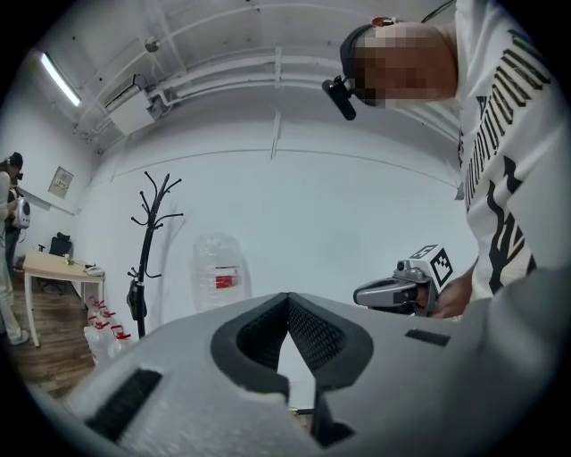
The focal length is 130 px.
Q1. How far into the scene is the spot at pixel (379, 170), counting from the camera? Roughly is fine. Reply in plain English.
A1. About 41 inches from the camera.

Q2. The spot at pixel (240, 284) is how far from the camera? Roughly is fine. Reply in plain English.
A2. The depth is 26 inches.

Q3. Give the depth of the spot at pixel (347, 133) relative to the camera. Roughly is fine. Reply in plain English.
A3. I'd estimate 47 inches.

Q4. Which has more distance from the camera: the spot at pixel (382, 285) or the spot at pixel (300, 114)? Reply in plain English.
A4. Farther: the spot at pixel (300, 114)

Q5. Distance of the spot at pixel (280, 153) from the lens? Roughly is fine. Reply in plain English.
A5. Somewhere near 43 inches.

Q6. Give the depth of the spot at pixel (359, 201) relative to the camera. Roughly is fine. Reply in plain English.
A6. Maybe 38 inches.

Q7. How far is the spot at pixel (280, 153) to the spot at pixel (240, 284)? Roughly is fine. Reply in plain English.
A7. Around 42 inches, point to point.

